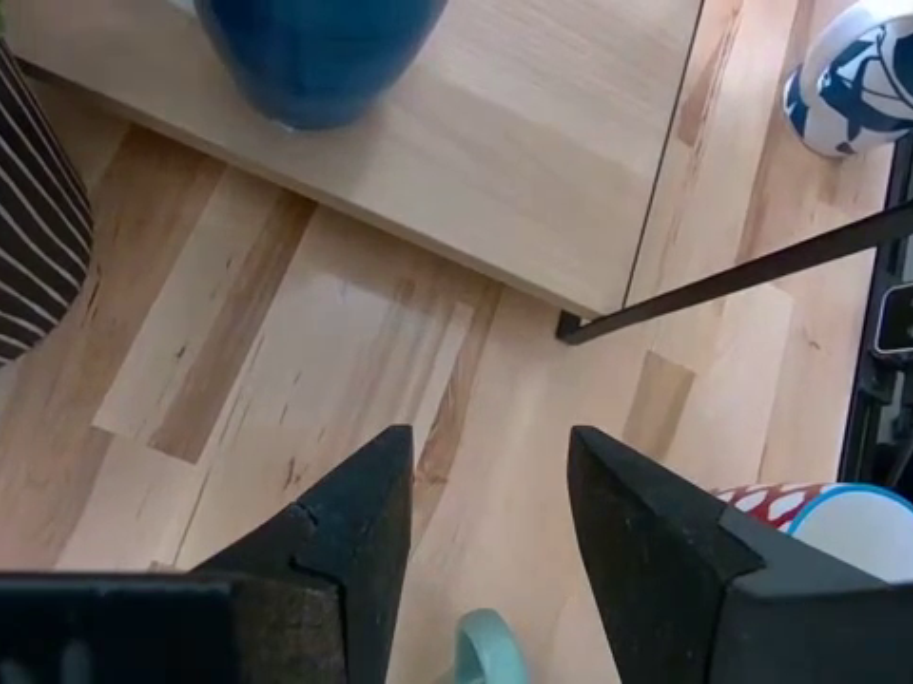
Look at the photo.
- Suppose a lens blur is added that grows stronger with distance from the camera. Which of the red-and-white patterned mug at pixel (854, 521) or the handle at pixel (847, 27) would be more blurred?
- The handle.
- Which half of the photo should I crop off to remove the handle at pixel (847, 27), right or left?
- Right.
- If the handle at pixel (847, 27) is ranked as less distant from the camera than the red-and-white patterned mug at pixel (854, 521), is that ranking wrong or correct?
- Wrong.
